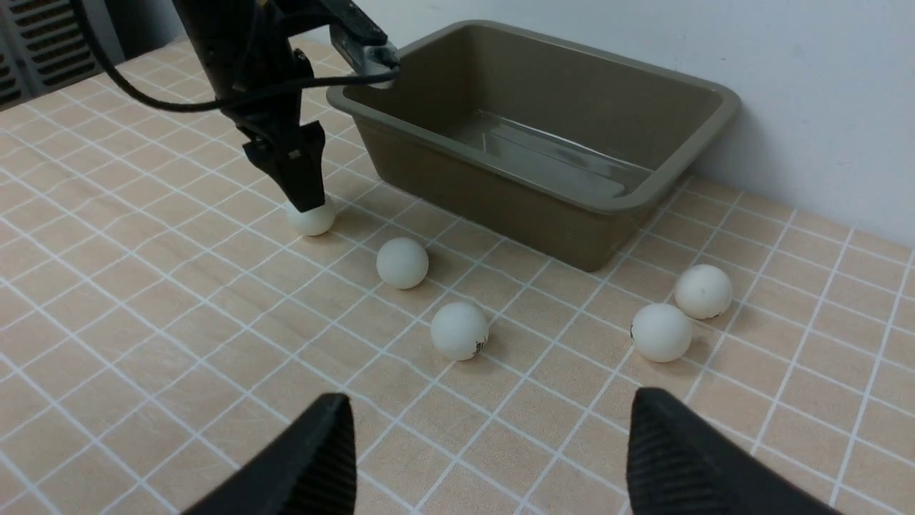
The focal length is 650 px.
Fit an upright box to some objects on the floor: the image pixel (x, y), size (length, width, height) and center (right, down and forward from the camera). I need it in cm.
1. white ball: [660, 332]; [3.9, 2.6, 3.8]; [13.6, 5.6, 43.6] cm
2. white ball: [460, 330]; [3.4, 3.2, 3.5]; [0.1, 5.5, 44.2] cm
3. white ball: [402, 263]; [3.8, 2.5, 3.5]; [-4.2, 0.9, 49.6] cm

